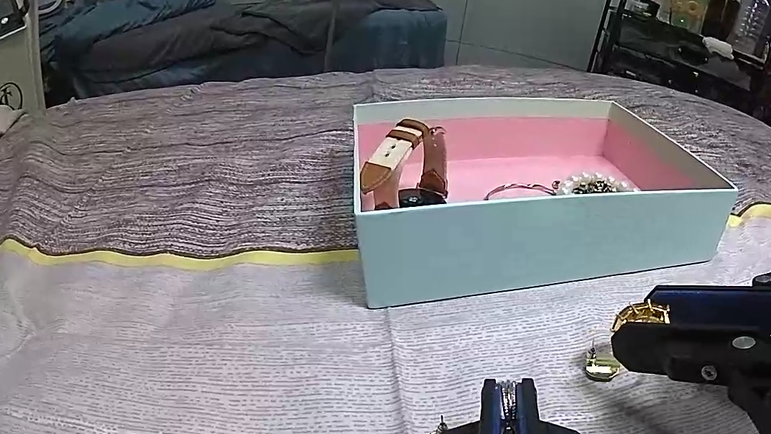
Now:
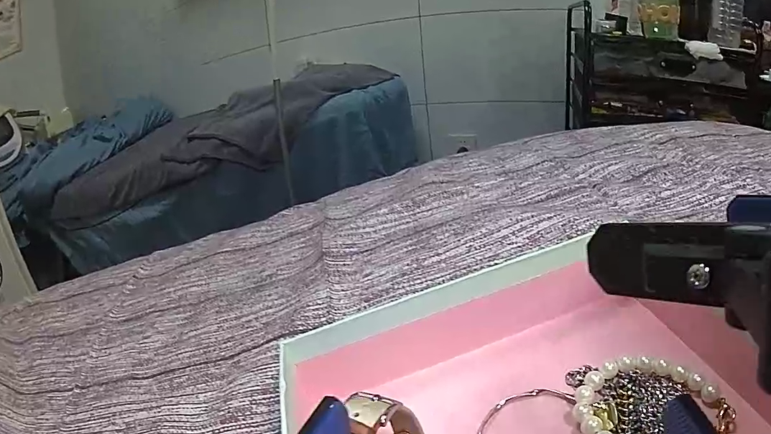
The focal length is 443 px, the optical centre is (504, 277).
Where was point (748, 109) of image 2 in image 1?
[744, 104]
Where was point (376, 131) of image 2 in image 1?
[413, 49]
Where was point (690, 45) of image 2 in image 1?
[707, 40]
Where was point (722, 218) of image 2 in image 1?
[690, 143]
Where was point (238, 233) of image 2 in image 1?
[293, 79]
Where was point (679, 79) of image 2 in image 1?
[691, 67]
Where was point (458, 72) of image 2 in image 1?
[495, 21]
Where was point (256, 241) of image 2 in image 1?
[310, 84]
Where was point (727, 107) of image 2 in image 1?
[728, 102]
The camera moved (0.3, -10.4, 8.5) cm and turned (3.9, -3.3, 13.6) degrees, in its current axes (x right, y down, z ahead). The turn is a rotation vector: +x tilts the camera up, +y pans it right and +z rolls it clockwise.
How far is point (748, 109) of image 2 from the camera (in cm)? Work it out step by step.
In image 1: (744, 104)
Lens distortion: too large to triangulate
Depth by eye ≈ 74.0 cm
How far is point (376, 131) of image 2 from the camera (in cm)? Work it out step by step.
In image 1: (413, 49)
Lens distortion: too large to triangulate
Depth by eye ≈ 96.6 cm
